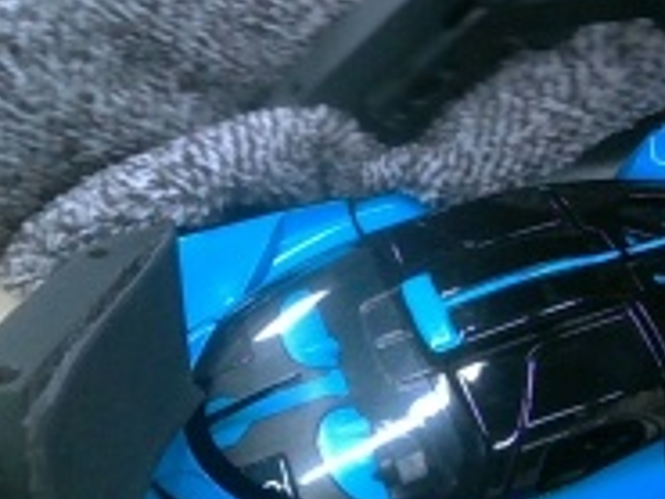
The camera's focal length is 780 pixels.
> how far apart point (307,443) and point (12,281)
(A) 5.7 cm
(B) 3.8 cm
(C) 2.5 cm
(A)
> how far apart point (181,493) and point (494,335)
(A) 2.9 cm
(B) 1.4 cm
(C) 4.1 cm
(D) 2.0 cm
(C)
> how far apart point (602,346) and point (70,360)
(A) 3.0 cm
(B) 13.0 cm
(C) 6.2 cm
(C)
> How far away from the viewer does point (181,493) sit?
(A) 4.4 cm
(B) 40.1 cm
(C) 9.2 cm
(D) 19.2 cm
(C)
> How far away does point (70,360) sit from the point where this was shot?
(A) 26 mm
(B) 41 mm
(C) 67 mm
(C)
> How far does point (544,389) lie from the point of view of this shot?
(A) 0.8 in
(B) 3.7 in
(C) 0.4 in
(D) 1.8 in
(B)
